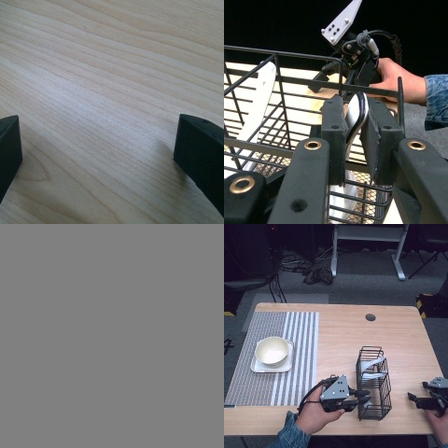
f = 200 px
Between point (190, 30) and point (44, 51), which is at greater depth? point (190, 30)
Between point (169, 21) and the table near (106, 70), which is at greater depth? point (169, 21)
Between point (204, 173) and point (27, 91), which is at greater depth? point (27, 91)
